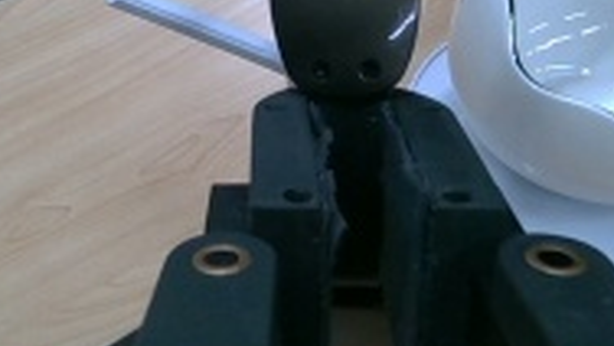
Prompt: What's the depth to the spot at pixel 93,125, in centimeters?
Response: Maybe 37.2 centimeters.

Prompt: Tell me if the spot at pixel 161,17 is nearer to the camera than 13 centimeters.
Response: No.

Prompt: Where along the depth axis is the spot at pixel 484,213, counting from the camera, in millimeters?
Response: Maybe 82 millimeters.

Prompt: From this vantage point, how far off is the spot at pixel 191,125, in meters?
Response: 0.369 meters from the camera.

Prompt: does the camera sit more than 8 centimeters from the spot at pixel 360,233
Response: Yes.

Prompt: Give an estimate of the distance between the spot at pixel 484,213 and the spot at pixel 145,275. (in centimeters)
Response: Around 25.2 centimeters.

